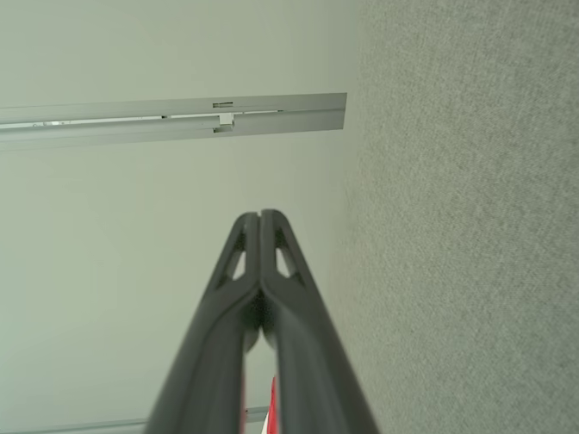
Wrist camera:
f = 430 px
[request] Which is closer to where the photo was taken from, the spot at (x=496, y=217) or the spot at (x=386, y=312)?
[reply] spot at (x=496, y=217)
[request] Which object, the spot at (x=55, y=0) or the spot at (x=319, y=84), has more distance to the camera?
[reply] spot at (x=319, y=84)
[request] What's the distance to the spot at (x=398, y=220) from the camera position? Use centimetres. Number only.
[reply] 30.3
